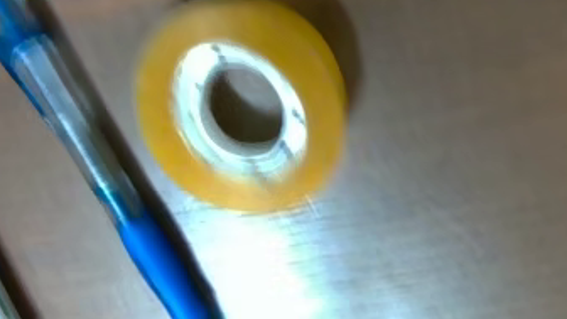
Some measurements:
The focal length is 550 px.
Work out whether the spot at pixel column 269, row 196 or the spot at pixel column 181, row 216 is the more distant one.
The spot at pixel column 181, row 216
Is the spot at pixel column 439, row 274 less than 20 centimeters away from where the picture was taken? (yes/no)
Yes
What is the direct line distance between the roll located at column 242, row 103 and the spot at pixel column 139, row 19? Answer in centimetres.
3.5 centimeters
